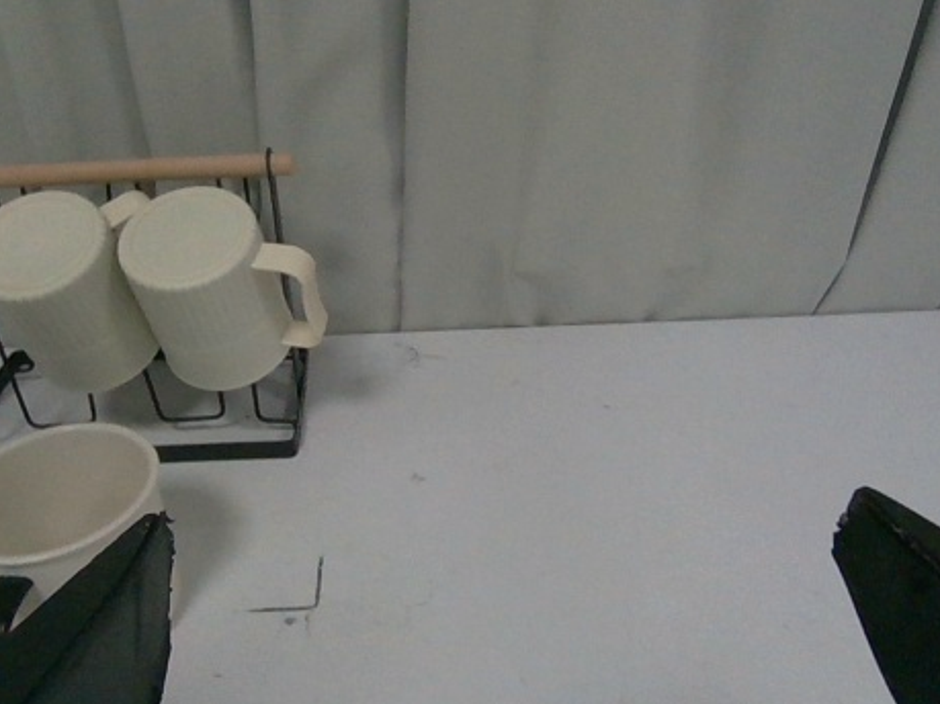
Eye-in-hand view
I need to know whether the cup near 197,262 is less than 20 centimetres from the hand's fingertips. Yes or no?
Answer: no
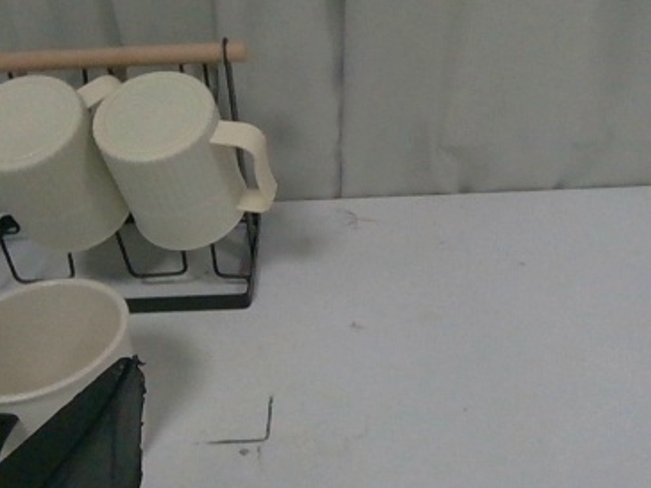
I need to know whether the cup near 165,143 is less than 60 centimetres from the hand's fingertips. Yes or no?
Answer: yes
